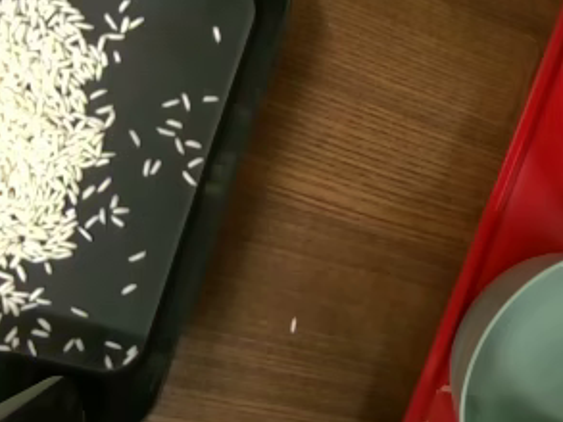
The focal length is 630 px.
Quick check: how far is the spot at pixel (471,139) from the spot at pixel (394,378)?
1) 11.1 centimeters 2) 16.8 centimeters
1
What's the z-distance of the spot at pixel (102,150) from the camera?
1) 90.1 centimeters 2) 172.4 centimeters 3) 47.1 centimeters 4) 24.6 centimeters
4
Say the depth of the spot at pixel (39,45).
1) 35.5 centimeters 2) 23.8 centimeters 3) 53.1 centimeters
2
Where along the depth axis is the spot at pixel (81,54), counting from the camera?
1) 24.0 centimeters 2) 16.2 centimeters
1
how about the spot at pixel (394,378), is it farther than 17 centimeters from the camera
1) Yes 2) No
1
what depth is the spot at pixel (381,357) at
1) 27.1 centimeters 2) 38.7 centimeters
1
